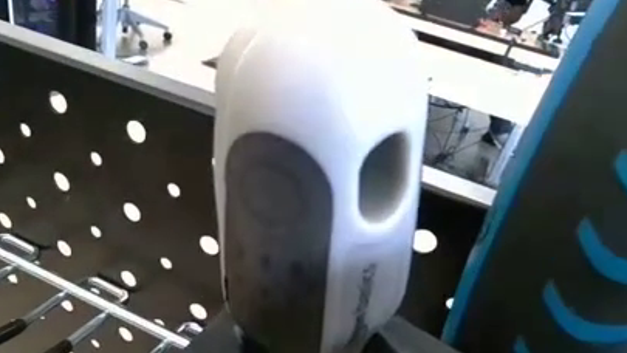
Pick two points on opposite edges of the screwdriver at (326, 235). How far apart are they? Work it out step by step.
Real size ≈ 2.9 cm
Opposite edges: (217, 228), (412, 241)
Apparent size = √((412 - 217)² + (241 - 228)²) = 195 px
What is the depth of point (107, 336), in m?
0.167
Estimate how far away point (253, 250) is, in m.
0.073
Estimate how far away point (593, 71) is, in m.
0.071
